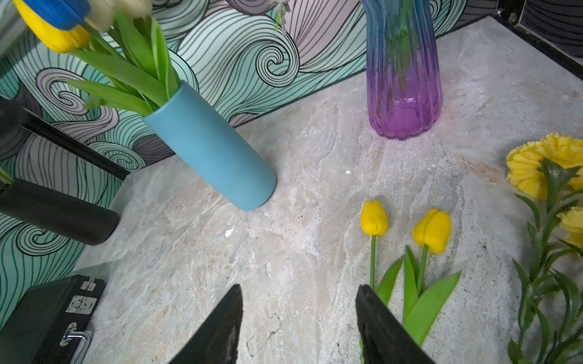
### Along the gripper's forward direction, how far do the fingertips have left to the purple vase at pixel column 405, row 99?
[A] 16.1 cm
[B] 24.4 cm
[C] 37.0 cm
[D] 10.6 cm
B

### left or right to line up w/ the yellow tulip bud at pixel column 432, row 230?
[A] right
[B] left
A

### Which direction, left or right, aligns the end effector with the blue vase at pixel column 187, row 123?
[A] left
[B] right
A

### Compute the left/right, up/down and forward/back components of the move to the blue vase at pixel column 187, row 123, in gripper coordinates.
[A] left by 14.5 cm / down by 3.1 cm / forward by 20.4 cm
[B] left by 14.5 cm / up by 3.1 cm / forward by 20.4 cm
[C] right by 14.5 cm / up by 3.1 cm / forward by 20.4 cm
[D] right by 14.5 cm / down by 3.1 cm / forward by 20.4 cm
B

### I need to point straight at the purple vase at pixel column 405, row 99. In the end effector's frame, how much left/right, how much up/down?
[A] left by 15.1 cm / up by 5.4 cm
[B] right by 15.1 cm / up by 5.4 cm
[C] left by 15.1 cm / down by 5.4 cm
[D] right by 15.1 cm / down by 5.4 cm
B

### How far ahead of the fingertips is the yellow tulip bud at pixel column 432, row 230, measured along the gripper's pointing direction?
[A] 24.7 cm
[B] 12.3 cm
B

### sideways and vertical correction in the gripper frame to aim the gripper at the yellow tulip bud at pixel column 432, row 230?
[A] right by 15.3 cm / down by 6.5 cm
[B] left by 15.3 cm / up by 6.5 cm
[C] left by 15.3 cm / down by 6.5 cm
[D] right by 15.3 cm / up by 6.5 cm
A

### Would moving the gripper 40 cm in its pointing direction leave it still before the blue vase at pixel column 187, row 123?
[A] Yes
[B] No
B

